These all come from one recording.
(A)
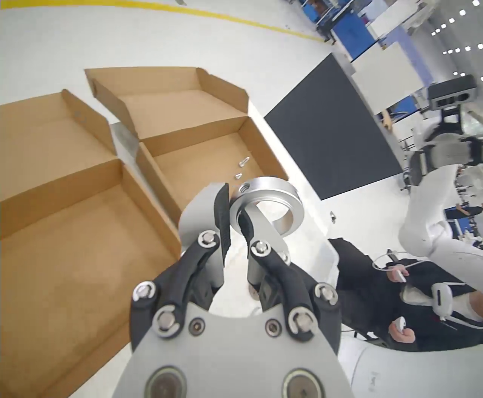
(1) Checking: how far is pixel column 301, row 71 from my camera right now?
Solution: approx. 319 centimeters
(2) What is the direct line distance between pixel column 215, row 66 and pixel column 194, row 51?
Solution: approx. 24 centimeters
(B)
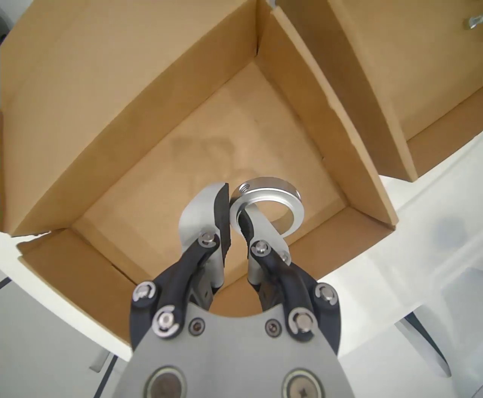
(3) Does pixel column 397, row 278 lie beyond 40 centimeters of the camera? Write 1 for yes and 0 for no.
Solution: 0
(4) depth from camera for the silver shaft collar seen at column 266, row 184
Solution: approx. 11 centimeters
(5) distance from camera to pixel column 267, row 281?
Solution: approx. 8 centimeters
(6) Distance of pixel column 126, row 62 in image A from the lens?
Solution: approx. 126 centimeters
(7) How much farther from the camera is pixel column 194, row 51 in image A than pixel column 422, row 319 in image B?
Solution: 137 centimeters
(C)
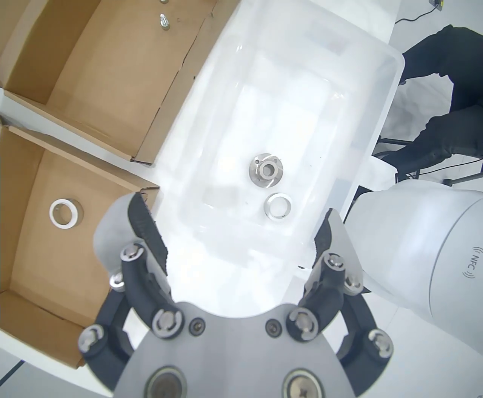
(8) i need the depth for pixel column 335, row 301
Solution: approx. 7 centimeters
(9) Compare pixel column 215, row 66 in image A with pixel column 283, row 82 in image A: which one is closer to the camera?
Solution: pixel column 215, row 66 in image A
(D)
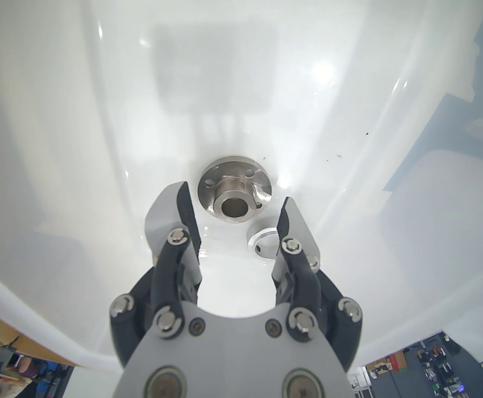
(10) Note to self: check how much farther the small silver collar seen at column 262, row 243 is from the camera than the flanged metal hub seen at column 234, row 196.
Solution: approx. 5 centimeters
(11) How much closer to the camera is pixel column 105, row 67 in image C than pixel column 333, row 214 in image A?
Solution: 185 centimeters
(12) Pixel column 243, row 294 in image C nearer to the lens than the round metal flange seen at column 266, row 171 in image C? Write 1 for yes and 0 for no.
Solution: 0
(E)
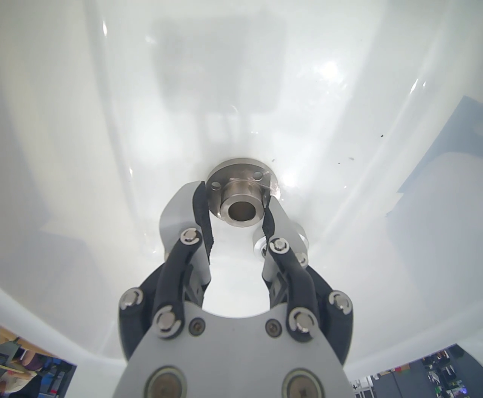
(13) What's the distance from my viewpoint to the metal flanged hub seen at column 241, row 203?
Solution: approx. 12 centimeters
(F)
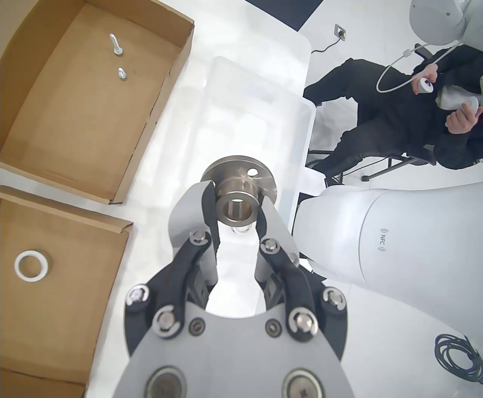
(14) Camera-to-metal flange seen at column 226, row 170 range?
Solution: approx. 12 centimeters
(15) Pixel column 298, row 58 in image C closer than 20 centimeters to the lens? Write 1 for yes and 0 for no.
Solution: 0
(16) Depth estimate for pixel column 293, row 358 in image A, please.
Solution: approx. 5 centimeters
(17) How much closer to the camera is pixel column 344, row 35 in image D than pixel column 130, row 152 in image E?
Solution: 4 centimeters
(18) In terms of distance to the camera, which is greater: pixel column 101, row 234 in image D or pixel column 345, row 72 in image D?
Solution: pixel column 101, row 234 in image D
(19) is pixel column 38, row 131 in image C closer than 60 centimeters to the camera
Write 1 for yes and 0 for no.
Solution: 1
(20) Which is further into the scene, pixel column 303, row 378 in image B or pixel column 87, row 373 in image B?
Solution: pixel column 87, row 373 in image B
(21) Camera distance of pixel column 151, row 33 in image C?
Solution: approx. 27 centimeters
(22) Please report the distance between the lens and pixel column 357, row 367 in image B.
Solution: approx. 51 centimeters
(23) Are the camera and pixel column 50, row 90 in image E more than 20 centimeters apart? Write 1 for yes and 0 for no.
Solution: 0
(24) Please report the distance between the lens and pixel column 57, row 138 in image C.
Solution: approx. 28 centimeters
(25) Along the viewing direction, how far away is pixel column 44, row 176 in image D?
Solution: approx. 14 centimeters
